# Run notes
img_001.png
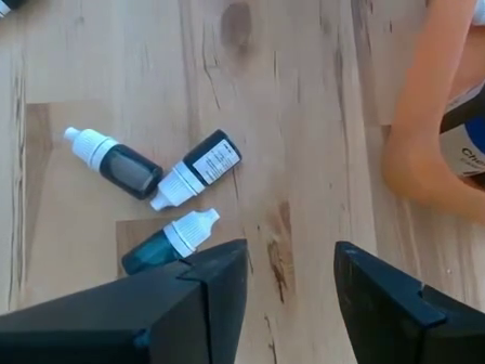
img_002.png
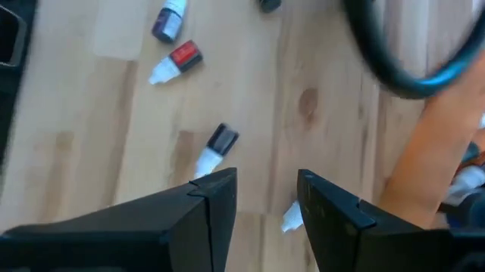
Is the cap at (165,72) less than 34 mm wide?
yes
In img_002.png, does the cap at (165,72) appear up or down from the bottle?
down
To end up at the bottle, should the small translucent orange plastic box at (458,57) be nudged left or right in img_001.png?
left
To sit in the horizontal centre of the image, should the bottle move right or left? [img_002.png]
right
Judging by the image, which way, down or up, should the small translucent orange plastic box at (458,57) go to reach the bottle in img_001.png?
down
